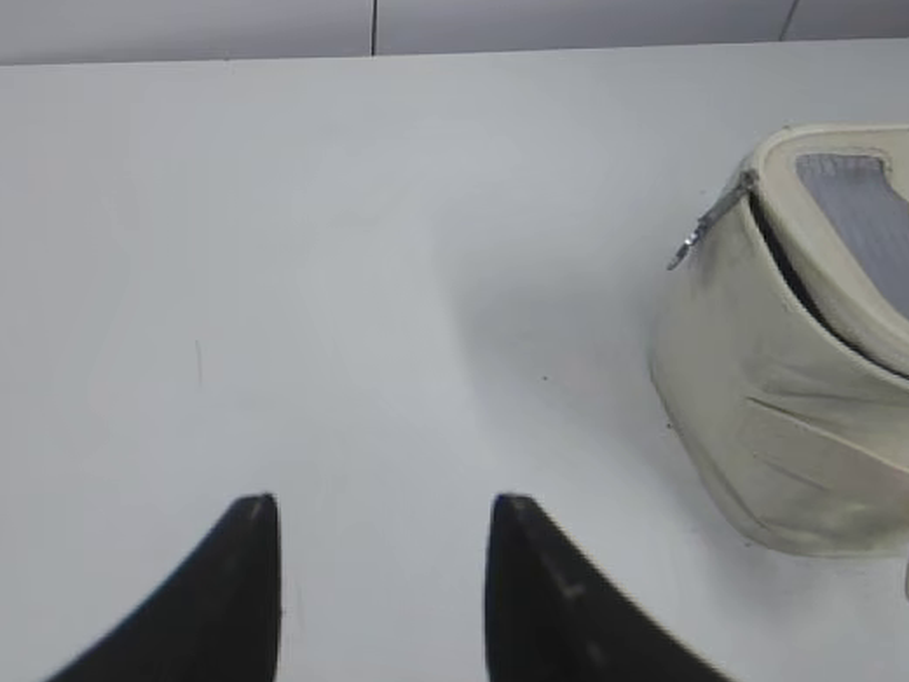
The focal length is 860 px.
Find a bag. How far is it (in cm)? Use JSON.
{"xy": [787, 358], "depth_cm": 34.2}
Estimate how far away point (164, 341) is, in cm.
46.9
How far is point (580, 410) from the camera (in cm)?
45.0
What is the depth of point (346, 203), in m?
0.557
